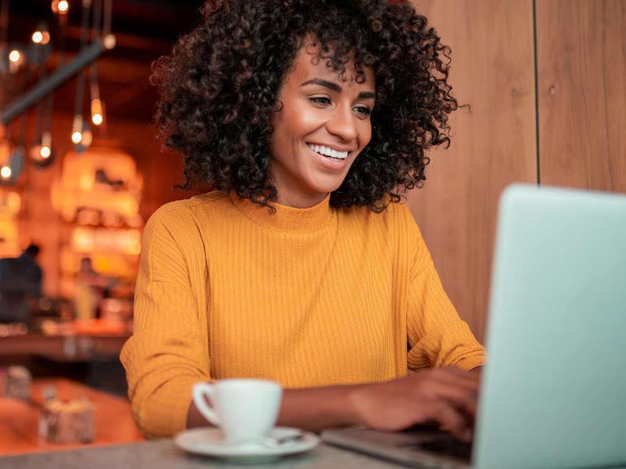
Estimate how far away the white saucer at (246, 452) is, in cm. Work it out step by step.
Edge pixels: (176, 445), (319, 443)
Real span ≈ 15.9 cm
Span in the image = √((319 − 176)² + (445 − 443)²) = 143 px
Focal length ≈ 740 px
Depth = focal length × real span / span in the image = 740 × 15.9 / 143 = 82.3 cm
